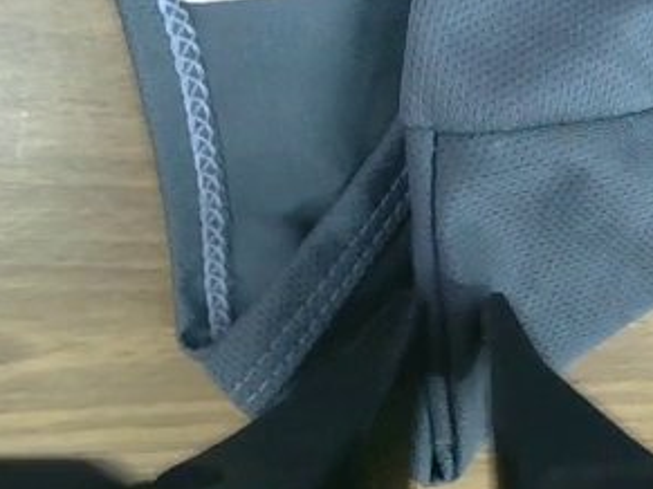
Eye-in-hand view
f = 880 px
<question>From this vantage point, how far off is the surface at [506, 373], in cm?</question>
<answer>10.5</answer>
<question>The surface at [463, 41]: less than 8cm from camera? Return a boolean.</question>
<answer>False</answer>
<question>For the log: distance between the surface at [79, 61] and the surface at [463, 41], in cm?</question>
<answer>6.1</answer>
<question>Is the surface at [640, 270] more remote from the camera than the surface at [322, 407]? Return a boolean.</question>
<answer>True</answer>
<question>Depth to the surface at [539, 104], please. Give it in cm.</question>
<answer>13.9</answer>
<question>Compute the norm of the vector from the surface at [322, 407] to the surface at [539, 104]. Give it in cm.</question>
<answer>6.7</answer>
<question>Distance from the surface at [506, 373] to the surface at [640, 270], in cm?</question>
<answer>6.1</answer>
<question>how far away is the surface at [79, 61] from the camera in this shot
Give it in cm.</question>
<answer>14.7</answer>
